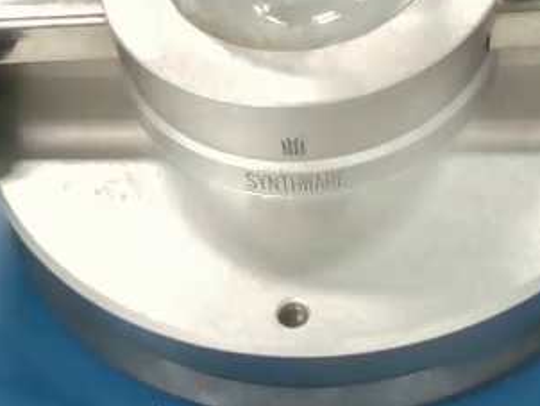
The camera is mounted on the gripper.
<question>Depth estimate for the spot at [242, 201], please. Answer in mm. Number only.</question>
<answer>222</answer>
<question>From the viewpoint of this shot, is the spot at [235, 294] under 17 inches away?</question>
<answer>Yes</answer>
